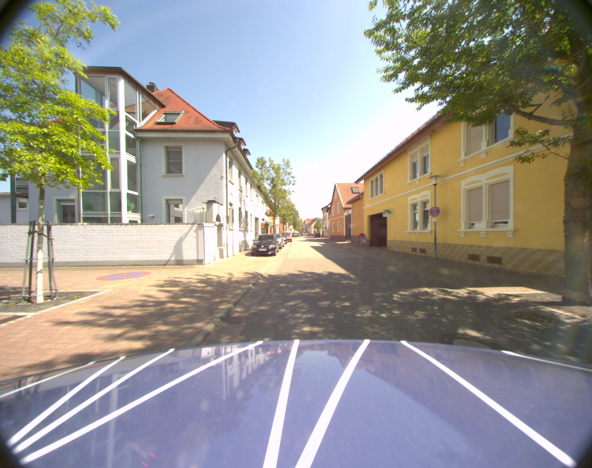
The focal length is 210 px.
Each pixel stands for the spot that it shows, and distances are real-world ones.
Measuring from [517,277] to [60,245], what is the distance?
1777 cm

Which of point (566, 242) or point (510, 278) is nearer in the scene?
point (566, 242)

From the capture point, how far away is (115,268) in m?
9.28

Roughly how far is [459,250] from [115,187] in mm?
19550

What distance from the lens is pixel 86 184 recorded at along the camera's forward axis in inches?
192

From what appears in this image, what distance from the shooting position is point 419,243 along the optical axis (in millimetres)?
13079

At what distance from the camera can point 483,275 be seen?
7247mm

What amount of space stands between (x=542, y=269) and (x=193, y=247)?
42.7ft

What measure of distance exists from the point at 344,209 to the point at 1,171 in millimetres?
31399

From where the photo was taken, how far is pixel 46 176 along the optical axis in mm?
3907

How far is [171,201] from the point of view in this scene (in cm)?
1230

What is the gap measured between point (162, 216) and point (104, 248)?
3.43 metres

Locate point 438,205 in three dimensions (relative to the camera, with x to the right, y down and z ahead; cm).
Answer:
(776, -170, 1143)

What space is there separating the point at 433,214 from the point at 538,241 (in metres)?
4.52

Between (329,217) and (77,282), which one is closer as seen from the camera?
(77,282)

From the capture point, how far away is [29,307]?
4654mm

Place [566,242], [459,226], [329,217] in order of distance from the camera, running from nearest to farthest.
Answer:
[566,242], [459,226], [329,217]

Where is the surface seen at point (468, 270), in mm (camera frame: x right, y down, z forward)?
(6669, 1330, 8090)

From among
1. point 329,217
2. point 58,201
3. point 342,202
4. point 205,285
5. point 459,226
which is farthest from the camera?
point 329,217

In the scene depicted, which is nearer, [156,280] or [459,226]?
[156,280]

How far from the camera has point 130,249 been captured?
9.34m

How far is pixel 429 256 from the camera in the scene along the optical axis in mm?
12213

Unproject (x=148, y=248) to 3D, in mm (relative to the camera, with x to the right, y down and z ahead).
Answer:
(-6742, 541, 9409)
